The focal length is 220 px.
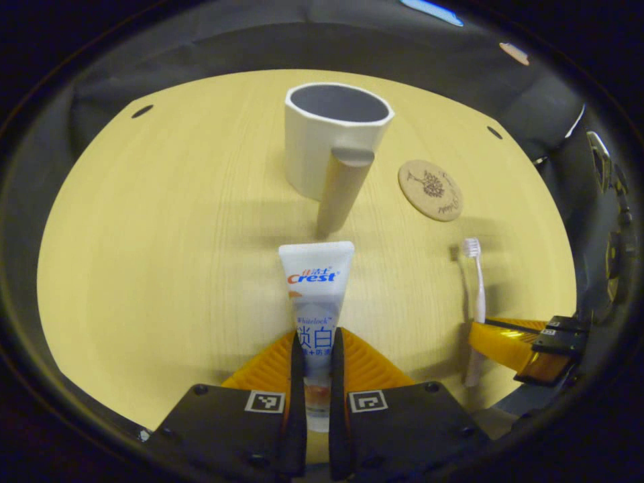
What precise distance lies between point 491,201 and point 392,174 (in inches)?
6.85

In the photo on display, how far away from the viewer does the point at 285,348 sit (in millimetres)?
109

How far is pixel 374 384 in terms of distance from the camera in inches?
2.85

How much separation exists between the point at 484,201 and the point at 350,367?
299mm

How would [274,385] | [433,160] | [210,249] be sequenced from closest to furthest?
[274,385]
[210,249]
[433,160]

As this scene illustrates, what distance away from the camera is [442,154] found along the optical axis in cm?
26.4

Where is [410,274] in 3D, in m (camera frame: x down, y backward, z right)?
(0.034, -0.183, 0.081)

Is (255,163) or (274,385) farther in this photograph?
(255,163)

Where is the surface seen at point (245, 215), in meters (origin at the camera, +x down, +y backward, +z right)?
(-0.027, -0.184, -0.069)

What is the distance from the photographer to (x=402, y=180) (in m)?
0.220

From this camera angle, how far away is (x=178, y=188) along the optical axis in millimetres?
187

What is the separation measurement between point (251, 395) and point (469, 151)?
450mm

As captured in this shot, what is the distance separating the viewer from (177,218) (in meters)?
0.174

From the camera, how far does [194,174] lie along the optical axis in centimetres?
19.6

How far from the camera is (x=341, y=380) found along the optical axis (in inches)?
3.02

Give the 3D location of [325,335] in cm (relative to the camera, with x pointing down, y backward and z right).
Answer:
(5.7, -10.5, 0.2)

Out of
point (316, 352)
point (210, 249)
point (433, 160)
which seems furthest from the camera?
point (433, 160)

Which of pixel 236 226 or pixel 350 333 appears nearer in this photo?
pixel 350 333

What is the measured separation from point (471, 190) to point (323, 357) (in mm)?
296

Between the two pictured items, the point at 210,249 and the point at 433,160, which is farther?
the point at 433,160

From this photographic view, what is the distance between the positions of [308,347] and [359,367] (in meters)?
0.031

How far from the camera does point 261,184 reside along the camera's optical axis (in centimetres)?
19.8

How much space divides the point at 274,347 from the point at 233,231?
116 mm
